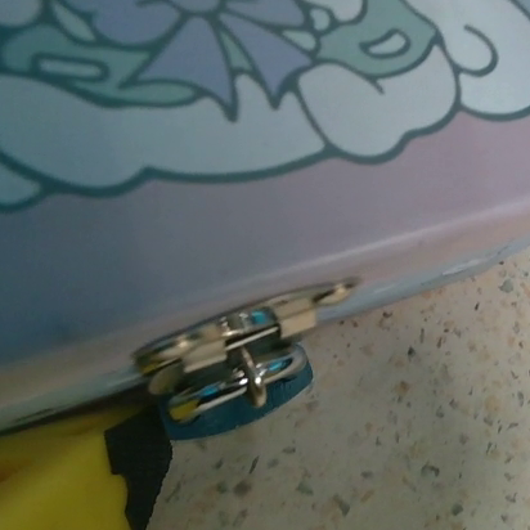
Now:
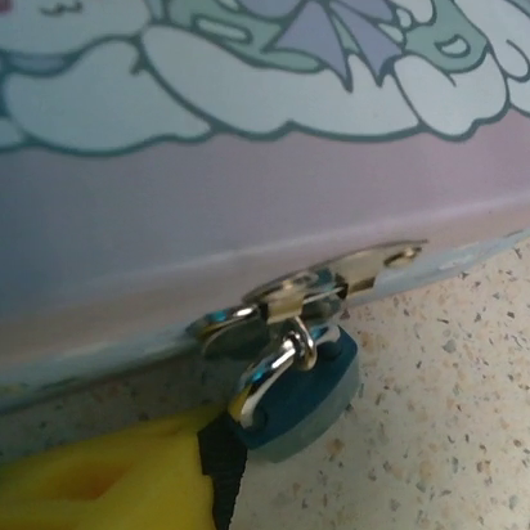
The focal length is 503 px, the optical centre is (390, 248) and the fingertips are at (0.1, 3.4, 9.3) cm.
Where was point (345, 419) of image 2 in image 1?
[409, 362]
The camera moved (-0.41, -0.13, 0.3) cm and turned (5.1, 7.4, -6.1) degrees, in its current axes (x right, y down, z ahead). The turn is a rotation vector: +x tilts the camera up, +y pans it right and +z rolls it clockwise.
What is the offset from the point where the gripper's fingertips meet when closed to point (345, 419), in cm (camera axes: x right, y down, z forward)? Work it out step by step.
In image 1: (409, 362)
Lens distortion: small
Without the rotation = (409, 362) rotated by (-5.1, -7.4, 6.1) degrees = (329, 409)
Disparity in x = 329 - 345 = -16 px
Pixels from centre = 329 - 390 = -61 px
Depth = (focal length * move right - pixels from centre * move ahead) / disparity = (503 * (-0.41) - (-61) * 0.3) / (-16) = (-206.23 - (-18.3)) / (-16) = -187.93 / (-16) = 11.7 cm
Right of the camera = (x - centre x) * depth / focal length = (345 - 390) * 11.7 / 503 = -1.0 cm
Down from the camera = (y - centre y) * depth / focal length = (419 - 248) * 11.7 / 503 = 4.0 cm
Offset = (right, down, depth) - fingertips = (-1.0, 4.0, 11.7) - (0.1, 3.4, 9.3) = (-1.1, 0.6, 2.4) cm
Would closing now pinch that exact spot? no
